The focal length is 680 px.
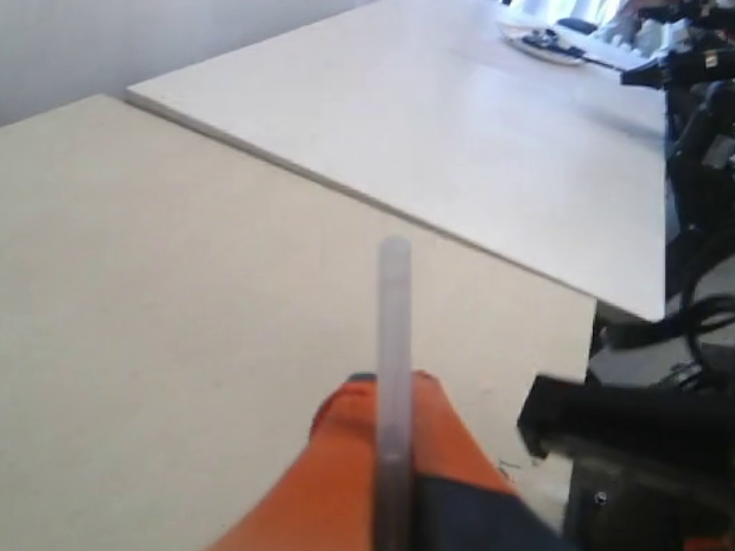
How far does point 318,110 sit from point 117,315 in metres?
0.553

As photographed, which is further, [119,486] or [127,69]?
[127,69]

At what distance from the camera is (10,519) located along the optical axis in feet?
1.401

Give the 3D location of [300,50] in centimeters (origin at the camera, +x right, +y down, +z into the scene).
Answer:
(-12.2, -41.0, 124.0)

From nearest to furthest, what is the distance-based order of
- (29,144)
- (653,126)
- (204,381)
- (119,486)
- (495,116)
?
(119,486) < (204,381) < (29,144) < (495,116) < (653,126)

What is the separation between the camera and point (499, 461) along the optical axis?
1.848ft

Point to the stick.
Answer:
[392, 339]

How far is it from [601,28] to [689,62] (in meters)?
1.298

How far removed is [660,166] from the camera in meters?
1.244

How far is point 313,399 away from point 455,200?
0.434 meters

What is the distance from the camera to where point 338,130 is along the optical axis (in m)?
0.995

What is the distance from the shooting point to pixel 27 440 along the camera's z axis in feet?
1.549

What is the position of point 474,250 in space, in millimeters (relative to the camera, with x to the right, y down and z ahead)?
(130, -30, 827)

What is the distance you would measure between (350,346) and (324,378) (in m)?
0.052

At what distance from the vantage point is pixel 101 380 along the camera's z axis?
0.527 meters

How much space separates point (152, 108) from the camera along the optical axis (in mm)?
915

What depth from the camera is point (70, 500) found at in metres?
0.447

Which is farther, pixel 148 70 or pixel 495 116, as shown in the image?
pixel 495 116
